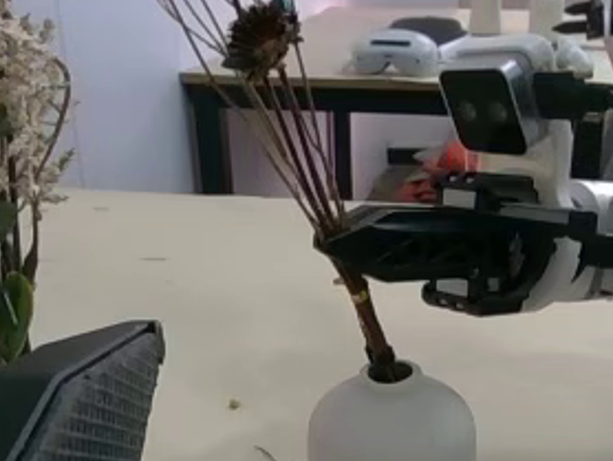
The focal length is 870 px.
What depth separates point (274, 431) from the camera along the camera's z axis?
1.657 ft

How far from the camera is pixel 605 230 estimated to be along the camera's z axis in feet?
1.260

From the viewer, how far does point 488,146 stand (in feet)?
1.204

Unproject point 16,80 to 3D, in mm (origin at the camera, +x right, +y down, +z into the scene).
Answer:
(-70, -36, 221)

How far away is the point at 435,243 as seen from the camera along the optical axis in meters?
0.345

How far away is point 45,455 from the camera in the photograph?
0.071 metres

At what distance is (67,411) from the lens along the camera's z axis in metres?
0.076

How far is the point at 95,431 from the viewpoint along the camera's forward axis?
0.082 m

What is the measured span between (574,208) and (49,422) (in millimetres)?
322

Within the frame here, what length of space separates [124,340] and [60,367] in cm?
1.3

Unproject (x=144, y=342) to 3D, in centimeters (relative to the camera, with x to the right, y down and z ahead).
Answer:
(-1.8, 1.3, 10.1)

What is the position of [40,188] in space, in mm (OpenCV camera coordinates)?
(-69, -10, 236)

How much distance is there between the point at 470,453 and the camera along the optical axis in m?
0.349

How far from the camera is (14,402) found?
0.077 m
